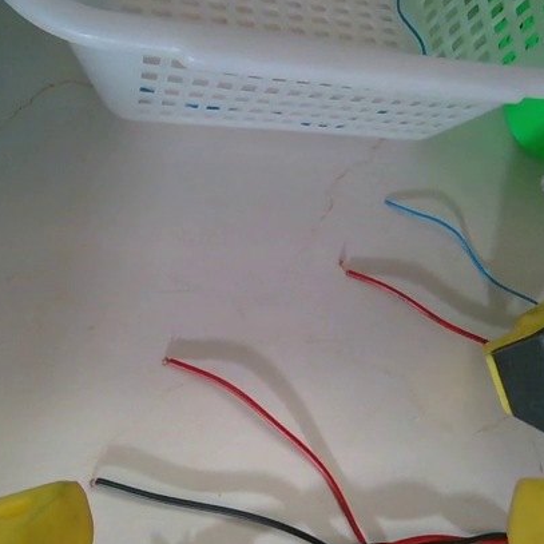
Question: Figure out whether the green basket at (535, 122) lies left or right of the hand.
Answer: Right for the green basket at (535, 122).

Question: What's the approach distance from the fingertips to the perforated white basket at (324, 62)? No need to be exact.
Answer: I'd say 14cm.

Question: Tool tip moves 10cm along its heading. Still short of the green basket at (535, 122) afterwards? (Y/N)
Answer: Y

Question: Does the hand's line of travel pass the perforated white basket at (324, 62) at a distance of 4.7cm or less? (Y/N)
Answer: N

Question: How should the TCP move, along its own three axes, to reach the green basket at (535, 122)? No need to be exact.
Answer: The fingertips will meet the green basket at (535, 122) after a gripper-frame move of 15cm to the right, 4cm up and 27cm forward.

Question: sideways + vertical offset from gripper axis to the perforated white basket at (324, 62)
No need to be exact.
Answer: The gripper should go 1cm to the right and 7cm up.

